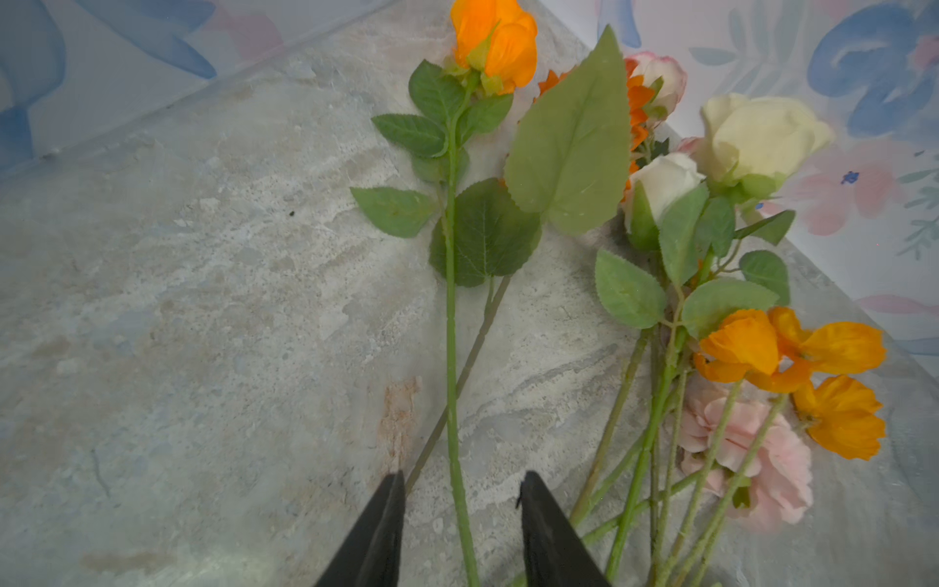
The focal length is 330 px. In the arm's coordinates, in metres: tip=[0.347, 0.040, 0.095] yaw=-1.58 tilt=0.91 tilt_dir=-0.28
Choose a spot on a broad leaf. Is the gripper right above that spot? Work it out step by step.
Broad leaf: at (569, 157)
Spot straight below the gripper: (405, 474)
Gap right in the picture ≈ 0.075 m
Gap up in the picture ≈ 0.157 m
Picture right, in the arm's axes = (cos(yaw), sin(yaw)) = (cos(-1.58), sin(-1.58)) = (-0.009, -1.000)
Picture up, in the arm's axes = (-sin(yaw), cos(yaw)) = (1.000, -0.009)
Move = gap right × picture right + gap up × picture up = 0.075 × (-0.009, -1.000) + 0.157 × (1.000, -0.009) = (0.156, -0.076) m
New position = tip + move = (0.347, 0.040) + (0.156, -0.076) = (0.503, -0.036) m
Distance to move = √(0.156² + (-0.076)²) = 0.174 m
Lined up (within 0.02 m)? 0.174 ≥ 0.02, so no
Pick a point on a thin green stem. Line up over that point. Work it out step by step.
Thin green stem: at (578, 512)
Spot straight below the gripper: (405, 474)
Gap right in the picture ≈ 0.097 m
Gap up in the picture ≈ -0.020 m
Picture right, in the arm's axes = (cos(yaw), sin(yaw)) = (cos(-1.58), sin(-1.58)) = (-0.009, -1.000)
Picture up, in the arm's axes = (-sin(yaw), cos(yaw)) = (1.000, -0.009)
Move = gap right × picture right + gap up × picture up = 0.097 × (-0.009, -1.000) + (-0.020) × (1.000, -0.009) = (-0.021, -0.097) m
New position = tip + move = (0.347, 0.040) + (-0.021, -0.097) = (0.326, -0.057) m
Distance to move = √((-0.021)² + (-0.097)²) = 0.099 m
Lined up already (within 0.02 m)? 0.099 ≥ 0.02, so no
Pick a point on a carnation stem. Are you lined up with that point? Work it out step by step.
Carnation stem: at (715, 441)
Spot straight below the gripper: (405, 474)
Gap right in the picture ≈ 0.171 m
Gap up in the picture ≈ 0.014 m
Picture right, in the arm's axes = (cos(yaw), sin(yaw)) = (cos(-1.58), sin(-1.58)) = (-0.009, -1.000)
Picture up, in the arm's axes = (-sin(yaw), cos(yaw)) = (1.000, -0.009)
Move = gap right × picture right + gap up × picture up = 0.171 × (-0.009, -1.000) + 0.014 × (1.000, -0.009) = (0.012, -0.171) m
New position = tip + move = (0.347, 0.040) + (0.012, -0.171) = (0.359, -0.131) m
Distance to move = √(0.012² + (-0.171)²) = 0.171 m
Lined up (within 0.02 m)? 0.171 ≥ 0.02, so no
